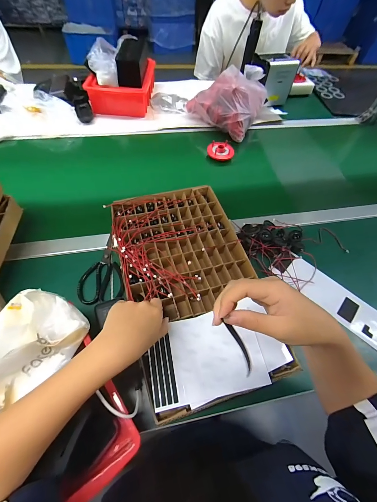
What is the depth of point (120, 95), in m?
0.807
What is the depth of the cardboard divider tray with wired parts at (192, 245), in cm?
50.2
